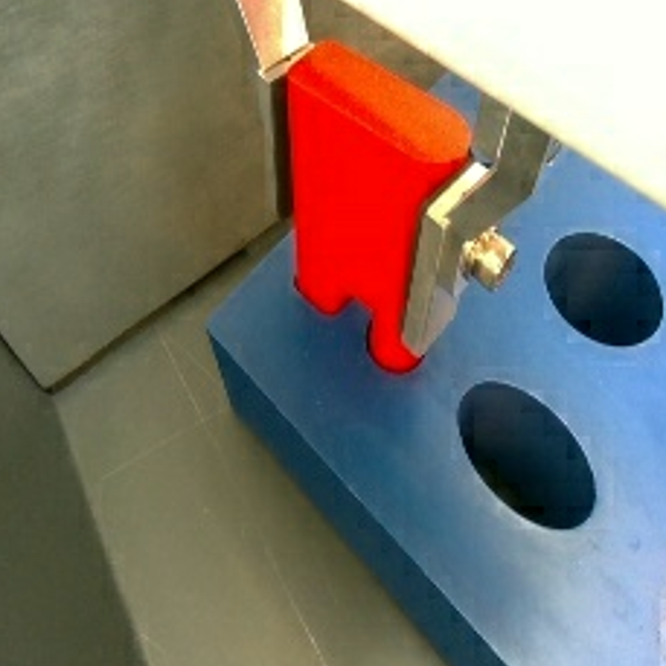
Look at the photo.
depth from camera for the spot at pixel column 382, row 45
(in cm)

27.8 cm

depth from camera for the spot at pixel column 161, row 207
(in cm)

22.9 cm

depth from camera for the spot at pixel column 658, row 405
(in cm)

15.1 cm

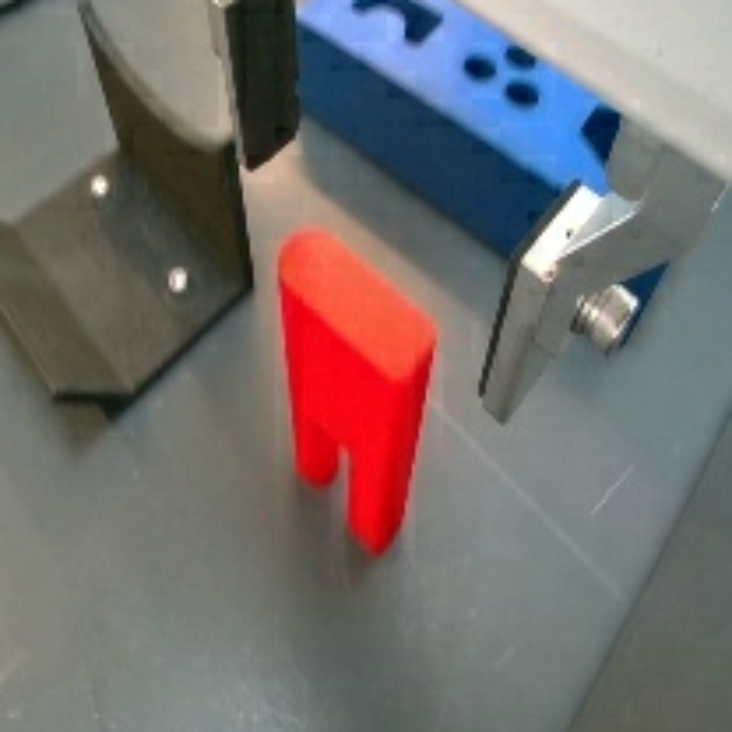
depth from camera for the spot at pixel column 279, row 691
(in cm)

21.0 cm

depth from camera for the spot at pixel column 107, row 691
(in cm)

20.7 cm

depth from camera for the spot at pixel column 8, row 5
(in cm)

39.8 cm

